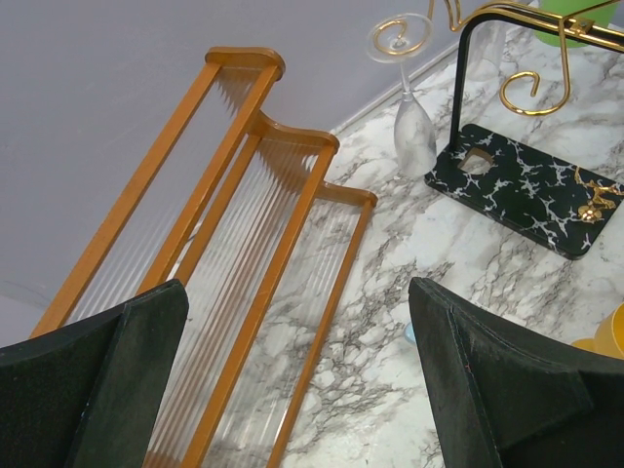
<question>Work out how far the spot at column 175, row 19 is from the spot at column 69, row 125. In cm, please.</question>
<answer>19.6 centimeters.</answer>
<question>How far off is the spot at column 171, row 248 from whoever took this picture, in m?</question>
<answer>0.358 meters.</answer>
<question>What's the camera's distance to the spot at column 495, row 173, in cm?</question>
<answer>61.2 centimeters.</answer>
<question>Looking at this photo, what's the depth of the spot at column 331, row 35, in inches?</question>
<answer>24.8 inches.</answer>
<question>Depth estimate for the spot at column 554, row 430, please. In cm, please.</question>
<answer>6.2 centimeters.</answer>
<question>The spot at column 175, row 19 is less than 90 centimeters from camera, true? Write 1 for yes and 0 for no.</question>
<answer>1</answer>
